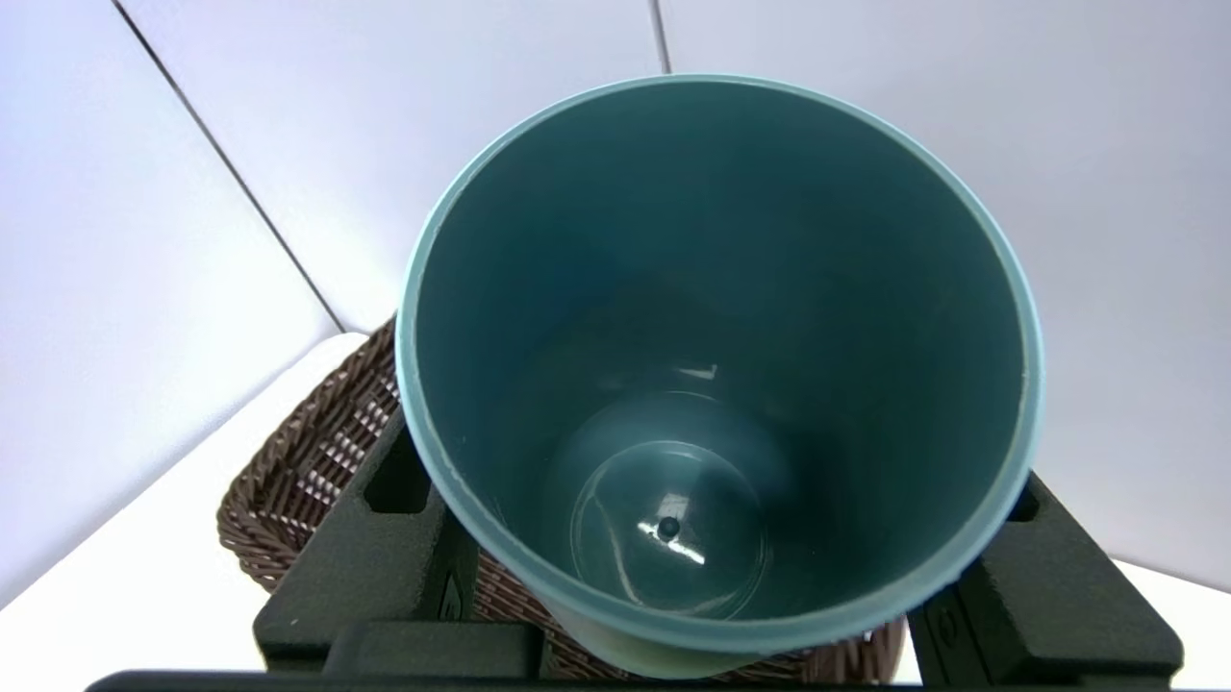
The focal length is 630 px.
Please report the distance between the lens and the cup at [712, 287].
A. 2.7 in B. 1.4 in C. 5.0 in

C. 5.0 in

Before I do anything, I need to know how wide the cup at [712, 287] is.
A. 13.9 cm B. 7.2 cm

B. 7.2 cm

